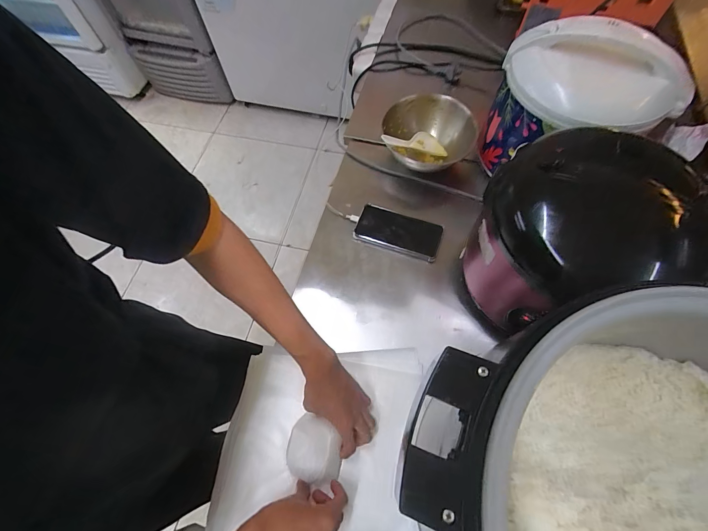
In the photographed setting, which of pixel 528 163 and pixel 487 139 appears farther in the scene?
pixel 487 139

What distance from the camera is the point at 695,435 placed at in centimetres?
33.4

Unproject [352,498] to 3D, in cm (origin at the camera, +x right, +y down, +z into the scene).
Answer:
(-0.2, 34.4, 49.6)

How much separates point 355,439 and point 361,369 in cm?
11.0

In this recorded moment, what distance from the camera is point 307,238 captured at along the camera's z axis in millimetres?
1577

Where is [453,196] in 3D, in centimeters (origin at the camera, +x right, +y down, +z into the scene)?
(21.5, -14.8, 72.3)

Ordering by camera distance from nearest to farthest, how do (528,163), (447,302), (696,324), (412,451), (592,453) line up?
1. (412,451)
2. (696,324)
3. (592,453)
4. (528,163)
5. (447,302)

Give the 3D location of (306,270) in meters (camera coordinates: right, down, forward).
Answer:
(-0.089, 0.010, 0.634)

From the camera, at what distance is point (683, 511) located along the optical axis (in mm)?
276

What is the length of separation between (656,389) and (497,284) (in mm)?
215

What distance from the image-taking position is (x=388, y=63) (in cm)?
88.1

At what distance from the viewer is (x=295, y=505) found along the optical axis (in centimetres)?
40.2

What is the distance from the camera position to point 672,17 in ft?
2.143

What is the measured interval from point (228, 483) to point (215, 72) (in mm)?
2073

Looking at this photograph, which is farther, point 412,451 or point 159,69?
point 159,69

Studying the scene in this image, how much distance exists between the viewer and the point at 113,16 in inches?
69.21

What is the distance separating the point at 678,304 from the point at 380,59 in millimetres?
879

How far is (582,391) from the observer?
36.7cm

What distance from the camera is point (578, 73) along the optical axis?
1.656ft

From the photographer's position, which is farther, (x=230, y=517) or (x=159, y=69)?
(x=159, y=69)

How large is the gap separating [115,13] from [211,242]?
2.253 meters

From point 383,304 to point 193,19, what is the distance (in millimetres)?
1855

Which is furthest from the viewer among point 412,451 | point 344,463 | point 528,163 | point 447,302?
point 447,302
